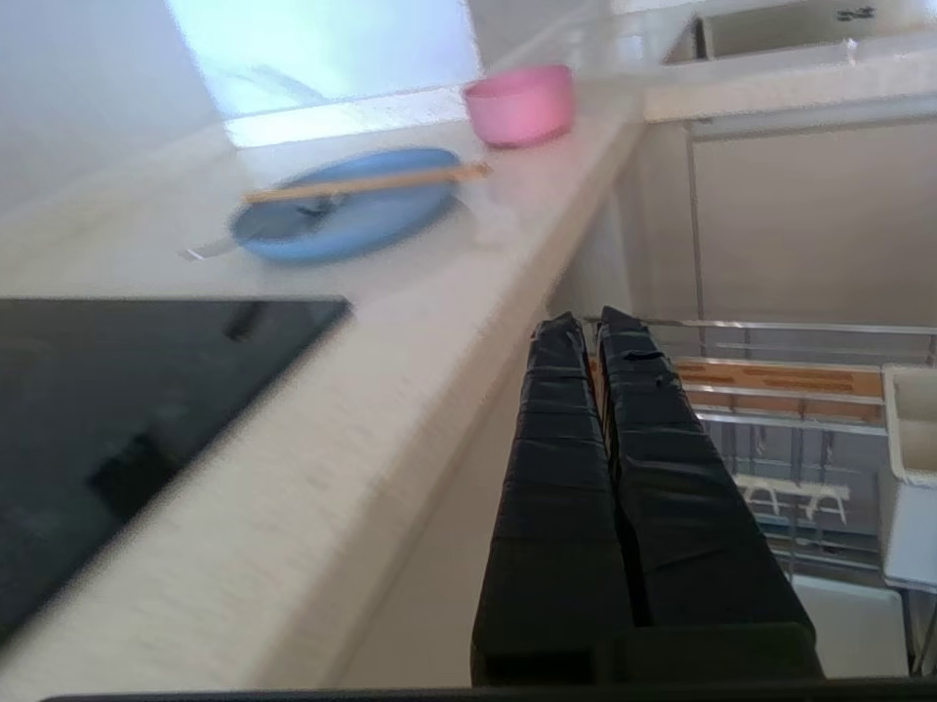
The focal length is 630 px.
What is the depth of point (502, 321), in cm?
38.5
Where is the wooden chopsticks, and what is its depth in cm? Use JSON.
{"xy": [367, 183], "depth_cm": 53.7}
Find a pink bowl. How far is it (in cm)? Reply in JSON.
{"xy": [520, 102], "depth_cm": 61.3}
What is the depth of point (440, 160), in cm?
57.9
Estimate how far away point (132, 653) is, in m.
0.230
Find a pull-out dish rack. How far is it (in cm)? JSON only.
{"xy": [787, 331], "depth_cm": 87.3}
